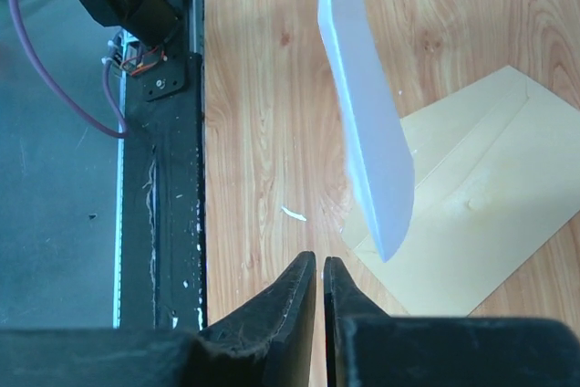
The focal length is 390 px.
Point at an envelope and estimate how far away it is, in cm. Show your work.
Location: (516, 159)
Edge pixels: (375, 274), (560, 99)
Span in pixels = sqrt((560 - 375)**2 + (274 - 99)**2) = 255 px
True span ~ 21.8 cm
Depth = focal length * true span / span in pixels = 390 * 21.8 / 255 = 33.3 cm
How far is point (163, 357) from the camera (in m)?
0.032
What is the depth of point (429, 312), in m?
0.335
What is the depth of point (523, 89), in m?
0.341
